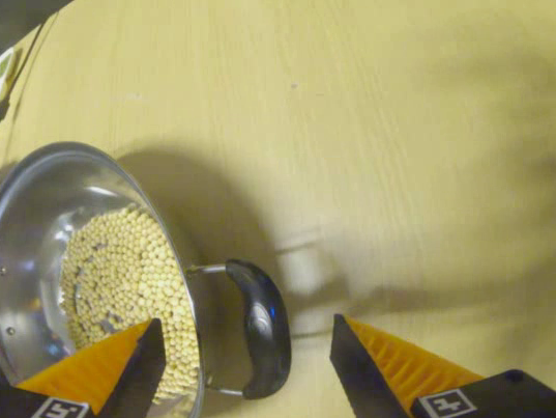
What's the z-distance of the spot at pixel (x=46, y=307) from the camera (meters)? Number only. 0.270
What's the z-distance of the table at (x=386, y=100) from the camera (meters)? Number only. 0.208
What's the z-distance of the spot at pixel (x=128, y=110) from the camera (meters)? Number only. 0.284
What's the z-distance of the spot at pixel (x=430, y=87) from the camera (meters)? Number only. 0.199
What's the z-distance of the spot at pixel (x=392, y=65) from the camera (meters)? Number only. 0.209
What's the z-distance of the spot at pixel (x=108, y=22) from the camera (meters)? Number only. 0.329
